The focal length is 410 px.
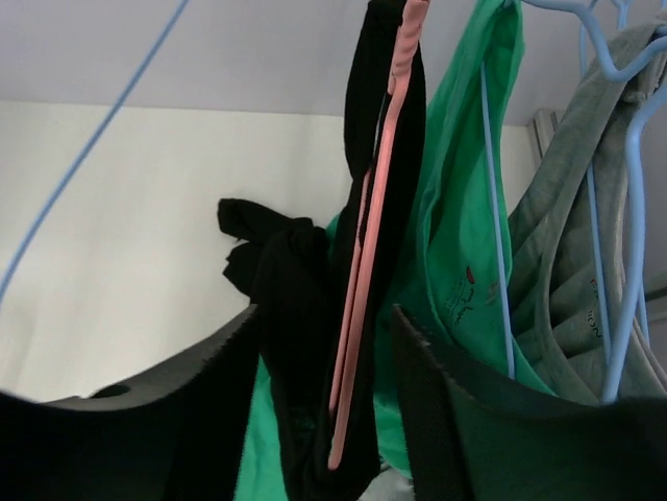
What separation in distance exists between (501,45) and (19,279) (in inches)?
24.27

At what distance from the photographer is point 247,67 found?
0.547 meters

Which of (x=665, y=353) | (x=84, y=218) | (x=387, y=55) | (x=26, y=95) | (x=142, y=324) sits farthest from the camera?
(x=26, y=95)

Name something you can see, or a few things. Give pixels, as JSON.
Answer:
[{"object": "blue hanger", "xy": [494, 209]}, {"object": "pink hanger", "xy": [377, 209]}]

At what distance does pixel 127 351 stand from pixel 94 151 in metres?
0.306

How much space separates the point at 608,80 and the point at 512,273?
0.496 feet

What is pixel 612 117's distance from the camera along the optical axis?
0.785 feet

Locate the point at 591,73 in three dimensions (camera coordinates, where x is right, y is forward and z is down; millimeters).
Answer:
(159, 248, -111)

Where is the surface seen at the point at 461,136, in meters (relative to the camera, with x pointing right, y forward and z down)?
(0.093, 0.296, -0.085)

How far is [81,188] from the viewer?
0.582 metres

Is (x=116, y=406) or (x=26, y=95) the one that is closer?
(x=116, y=406)

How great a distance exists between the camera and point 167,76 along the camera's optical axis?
0.568 m

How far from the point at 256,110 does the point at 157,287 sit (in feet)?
0.995

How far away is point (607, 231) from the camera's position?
23.6 cm

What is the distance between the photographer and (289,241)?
0.468 meters

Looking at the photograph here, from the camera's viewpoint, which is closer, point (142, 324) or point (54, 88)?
point (142, 324)

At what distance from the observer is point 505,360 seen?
0.216 meters

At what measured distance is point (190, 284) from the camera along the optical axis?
0.536m
